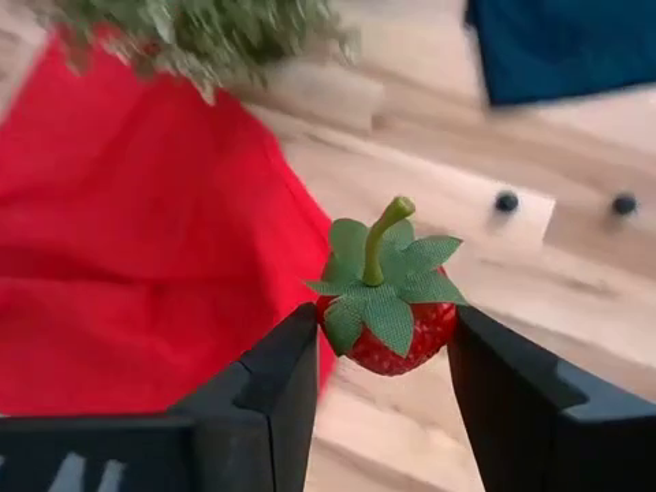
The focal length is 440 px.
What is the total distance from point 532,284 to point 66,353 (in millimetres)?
363

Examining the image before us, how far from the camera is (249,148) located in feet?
1.09

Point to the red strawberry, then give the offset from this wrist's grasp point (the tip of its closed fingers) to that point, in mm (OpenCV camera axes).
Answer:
(383, 313), offset (-4, -5, -16)

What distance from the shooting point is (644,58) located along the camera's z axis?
0.962ft

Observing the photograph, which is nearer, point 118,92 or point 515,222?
point 515,222

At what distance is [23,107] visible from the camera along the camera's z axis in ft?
1.27

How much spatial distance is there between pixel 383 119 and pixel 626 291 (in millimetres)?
209

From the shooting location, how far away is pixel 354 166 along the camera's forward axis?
1.094 ft

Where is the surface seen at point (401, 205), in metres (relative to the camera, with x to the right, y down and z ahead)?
(0.017, -0.009, 0.104)

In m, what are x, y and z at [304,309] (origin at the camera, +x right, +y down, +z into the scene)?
(-0.005, 0.015, 0.103)

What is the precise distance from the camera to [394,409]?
0.32 metres

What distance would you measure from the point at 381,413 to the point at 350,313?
257 millimetres

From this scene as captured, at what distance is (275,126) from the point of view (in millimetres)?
347

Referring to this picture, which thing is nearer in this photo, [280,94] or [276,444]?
[276,444]

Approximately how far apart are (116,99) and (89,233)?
111 mm

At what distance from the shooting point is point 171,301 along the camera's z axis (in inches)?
13.64

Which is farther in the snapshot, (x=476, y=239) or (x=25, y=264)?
(x=25, y=264)

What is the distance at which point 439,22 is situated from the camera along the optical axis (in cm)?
32.6
